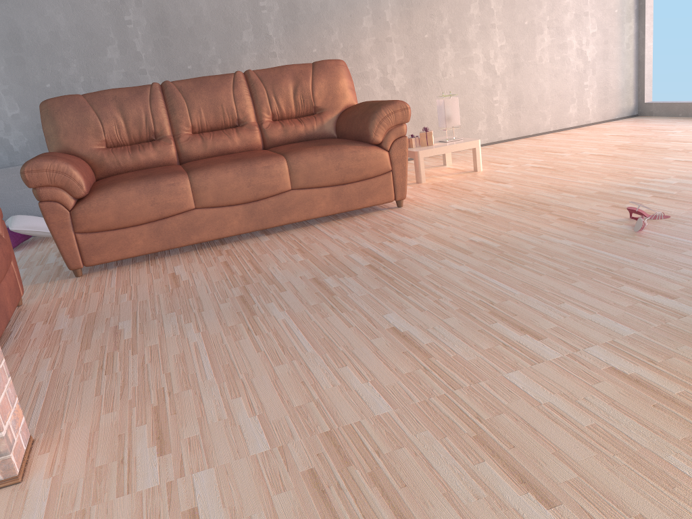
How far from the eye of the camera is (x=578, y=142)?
5.22 metres

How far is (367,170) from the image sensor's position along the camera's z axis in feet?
11.8

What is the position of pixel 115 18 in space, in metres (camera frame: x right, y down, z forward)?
(-1.74, -1.82, 4.53)

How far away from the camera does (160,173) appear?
3399 millimetres

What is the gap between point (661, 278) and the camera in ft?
7.01

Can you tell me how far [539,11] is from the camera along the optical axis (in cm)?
568

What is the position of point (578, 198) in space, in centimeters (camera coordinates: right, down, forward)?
(131, -35, 339)

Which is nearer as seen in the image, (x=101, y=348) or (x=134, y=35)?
(x=101, y=348)

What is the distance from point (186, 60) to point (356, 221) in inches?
88.1

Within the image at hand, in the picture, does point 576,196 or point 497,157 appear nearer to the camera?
point 576,196

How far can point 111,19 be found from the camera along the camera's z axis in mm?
4522

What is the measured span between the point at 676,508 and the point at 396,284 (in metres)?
1.45

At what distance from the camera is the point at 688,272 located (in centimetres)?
216

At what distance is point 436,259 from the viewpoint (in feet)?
8.86

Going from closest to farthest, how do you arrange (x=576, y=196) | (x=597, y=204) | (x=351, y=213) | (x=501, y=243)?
(x=501, y=243), (x=597, y=204), (x=576, y=196), (x=351, y=213)

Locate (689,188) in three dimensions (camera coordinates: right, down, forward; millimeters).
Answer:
(1872, -388, 3264)

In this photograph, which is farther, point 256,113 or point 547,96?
point 547,96

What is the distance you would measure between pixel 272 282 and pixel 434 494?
63.4 inches

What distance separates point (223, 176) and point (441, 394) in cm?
215

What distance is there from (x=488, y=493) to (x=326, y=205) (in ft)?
8.33

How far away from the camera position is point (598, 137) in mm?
5346

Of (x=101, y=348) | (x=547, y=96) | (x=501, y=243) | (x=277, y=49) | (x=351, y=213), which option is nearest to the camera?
(x=101, y=348)

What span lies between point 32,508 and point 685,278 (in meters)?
2.12
